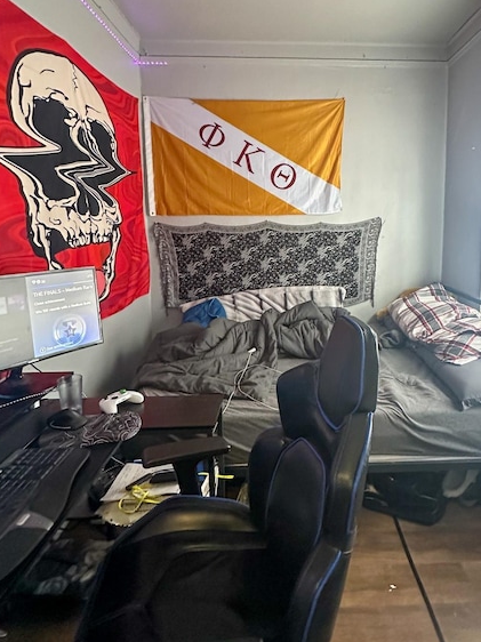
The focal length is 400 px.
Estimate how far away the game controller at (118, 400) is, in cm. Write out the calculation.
Edges: (99, 409), (142, 393)
Physical span ≈ 17.3 cm
Apparent span = √((142 − 99)² + (409 − 393)²) = 46 px
Distance from the camera = focal length × physical span ÷ apparent span = 400 × 17.3 ÷ 46 = 150.4 cm
